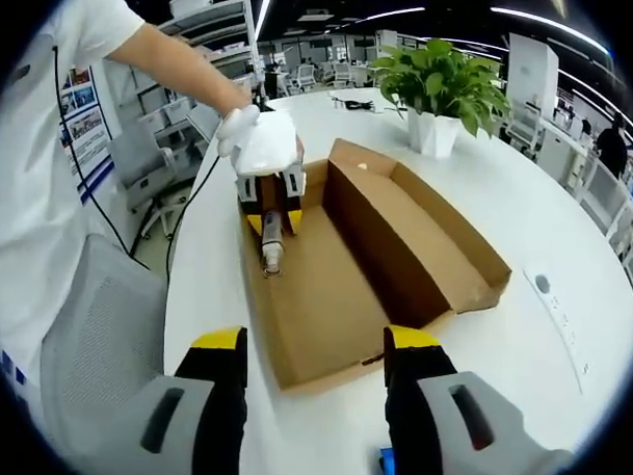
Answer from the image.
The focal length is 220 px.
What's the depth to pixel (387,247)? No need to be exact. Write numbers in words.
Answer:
twenty-five centimetres
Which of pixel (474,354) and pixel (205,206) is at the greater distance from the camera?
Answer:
pixel (205,206)
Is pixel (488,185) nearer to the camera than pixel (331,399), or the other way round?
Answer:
pixel (331,399)
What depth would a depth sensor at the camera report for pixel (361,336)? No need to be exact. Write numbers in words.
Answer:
twenty-three centimetres
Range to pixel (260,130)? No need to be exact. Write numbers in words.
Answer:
nineteen centimetres
